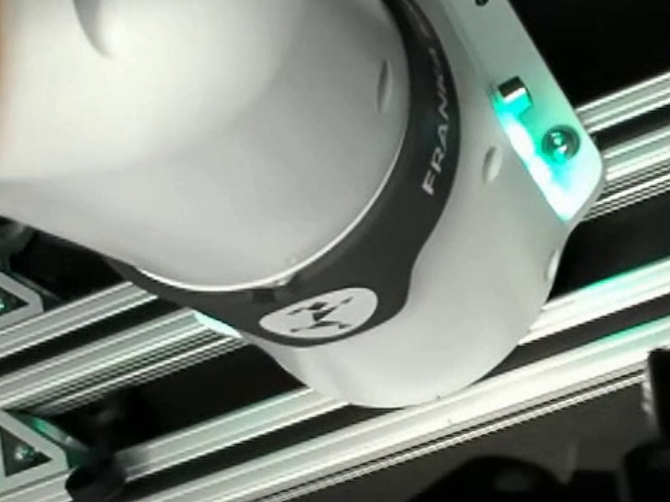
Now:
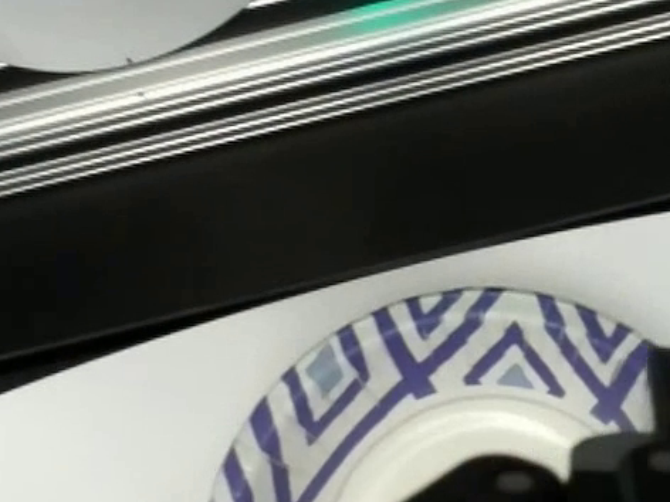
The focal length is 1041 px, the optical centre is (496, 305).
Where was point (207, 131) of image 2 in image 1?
[499, 436]
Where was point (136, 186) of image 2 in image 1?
[442, 464]
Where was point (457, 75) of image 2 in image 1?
out of view
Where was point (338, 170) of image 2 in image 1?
[593, 443]
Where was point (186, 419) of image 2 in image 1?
out of view
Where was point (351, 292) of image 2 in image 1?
out of view
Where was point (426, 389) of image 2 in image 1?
out of view
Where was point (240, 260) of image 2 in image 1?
out of view
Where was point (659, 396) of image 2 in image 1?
on the gripper
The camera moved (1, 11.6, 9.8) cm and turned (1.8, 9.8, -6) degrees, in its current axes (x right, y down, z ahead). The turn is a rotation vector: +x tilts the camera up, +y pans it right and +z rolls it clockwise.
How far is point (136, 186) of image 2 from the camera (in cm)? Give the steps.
In image 1: (442, 464)
Lens distortion: small
Without the rotation = (442, 464) rotated by (-1.8, -9.8, 6) degrees = (241, 486)
Parallax in y = 486 - 186 = 300 px
Pixels from centre = 486 - 305 = 181 px
Depth = (focal length * move down - pixels from centre * move ahead) / parallax = (1041 * 11.6 - 181 * 9.8) / 300 = (12075.6 - 1773.8) / 300 = 10301.8 / 300 = 34.3 cm
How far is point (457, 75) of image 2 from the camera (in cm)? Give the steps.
In image 1: out of view, so can't triangulate
Depth: about 33.5 cm
